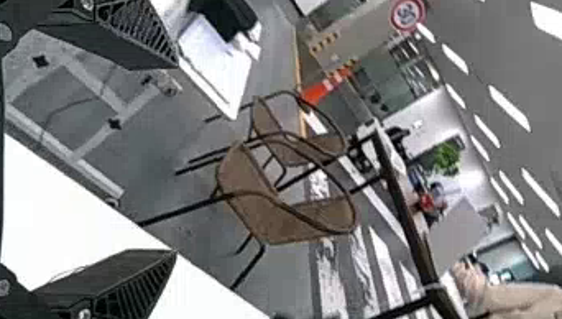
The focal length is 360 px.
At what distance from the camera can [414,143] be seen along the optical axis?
9.24 meters

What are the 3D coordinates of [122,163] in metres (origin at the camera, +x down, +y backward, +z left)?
(0.019, -1.660, 0.717)

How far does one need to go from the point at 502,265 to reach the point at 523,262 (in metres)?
0.53

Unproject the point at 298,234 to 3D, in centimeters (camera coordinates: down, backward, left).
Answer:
(31.8, -151.1, -7.6)

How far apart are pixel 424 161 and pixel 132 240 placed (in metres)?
9.55

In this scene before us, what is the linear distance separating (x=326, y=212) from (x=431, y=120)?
8.41m

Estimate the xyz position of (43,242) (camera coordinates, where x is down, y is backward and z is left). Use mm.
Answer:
(91, -403, 259)

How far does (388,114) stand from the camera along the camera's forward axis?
9353 mm

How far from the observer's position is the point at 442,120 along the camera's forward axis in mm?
9016

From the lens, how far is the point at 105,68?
1.86m

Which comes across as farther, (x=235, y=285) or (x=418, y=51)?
(x=418, y=51)

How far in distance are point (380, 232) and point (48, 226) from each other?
5.06m

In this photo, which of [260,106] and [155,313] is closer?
[155,313]

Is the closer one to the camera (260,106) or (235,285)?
(235,285)

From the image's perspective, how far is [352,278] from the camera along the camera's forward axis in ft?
10.69

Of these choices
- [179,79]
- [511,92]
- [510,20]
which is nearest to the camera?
[179,79]

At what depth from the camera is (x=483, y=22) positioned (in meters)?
4.78

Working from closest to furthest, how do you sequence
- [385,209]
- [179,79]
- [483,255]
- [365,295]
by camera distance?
1. [179,79]
2. [365,295]
3. [385,209]
4. [483,255]

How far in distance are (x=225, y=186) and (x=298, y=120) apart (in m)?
3.23

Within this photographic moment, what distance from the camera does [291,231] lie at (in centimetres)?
154.7

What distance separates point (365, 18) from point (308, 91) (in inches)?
152.85

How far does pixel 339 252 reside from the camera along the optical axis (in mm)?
3348

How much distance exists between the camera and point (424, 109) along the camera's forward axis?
9.10 metres
